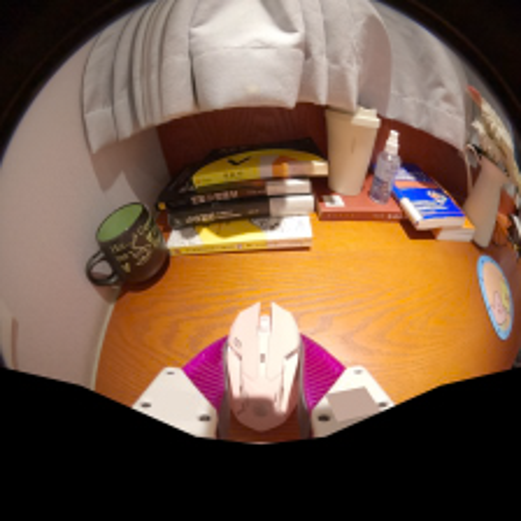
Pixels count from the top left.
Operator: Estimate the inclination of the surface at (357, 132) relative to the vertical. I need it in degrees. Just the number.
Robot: 12
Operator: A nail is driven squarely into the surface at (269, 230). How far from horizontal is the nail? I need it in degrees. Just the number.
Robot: 85
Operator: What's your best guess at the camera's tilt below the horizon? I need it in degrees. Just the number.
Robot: 49
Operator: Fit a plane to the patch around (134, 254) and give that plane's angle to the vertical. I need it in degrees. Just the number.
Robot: 4
